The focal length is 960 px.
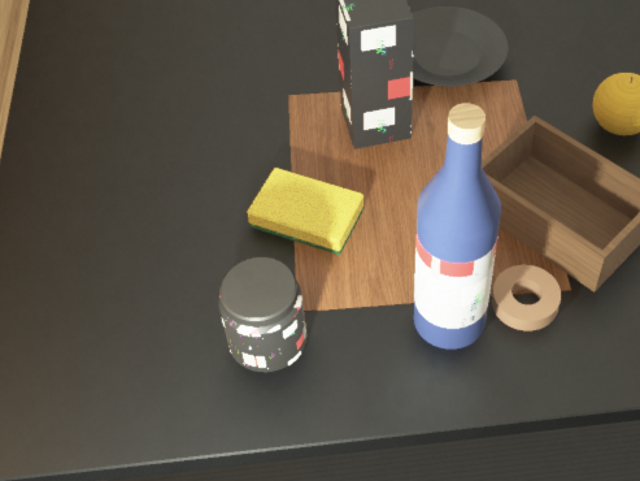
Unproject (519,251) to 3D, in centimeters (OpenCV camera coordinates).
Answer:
(22.2, 1.2, 105.4)

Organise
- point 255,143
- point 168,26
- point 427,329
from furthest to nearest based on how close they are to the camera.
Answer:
point 168,26
point 255,143
point 427,329

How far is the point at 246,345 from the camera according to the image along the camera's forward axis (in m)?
0.94

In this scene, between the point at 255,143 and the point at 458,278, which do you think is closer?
the point at 458,278

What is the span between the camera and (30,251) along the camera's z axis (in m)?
1.10

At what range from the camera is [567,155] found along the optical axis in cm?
108.3

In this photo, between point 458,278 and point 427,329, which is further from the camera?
point 427,329

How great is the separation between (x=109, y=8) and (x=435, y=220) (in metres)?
0.72

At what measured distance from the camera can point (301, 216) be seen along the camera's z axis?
106.8 centimetres

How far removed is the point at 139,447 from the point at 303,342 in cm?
18.7

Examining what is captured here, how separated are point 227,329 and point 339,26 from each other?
370 millimetres

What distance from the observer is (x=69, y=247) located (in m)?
1.10

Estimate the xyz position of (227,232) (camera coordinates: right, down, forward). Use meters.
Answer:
(-0.104, -0.010, 1.097)

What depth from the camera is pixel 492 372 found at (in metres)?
0.97

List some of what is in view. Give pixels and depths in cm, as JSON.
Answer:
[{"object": "plate", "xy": [456, 46], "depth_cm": 125.9}, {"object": "sponge", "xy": [307, 211], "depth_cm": 107.2}, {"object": "bin", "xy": [571, 200], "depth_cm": 109.0}]

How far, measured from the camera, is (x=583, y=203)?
1.09 meters

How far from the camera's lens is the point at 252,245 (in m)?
1.08

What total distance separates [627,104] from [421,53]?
0.29m
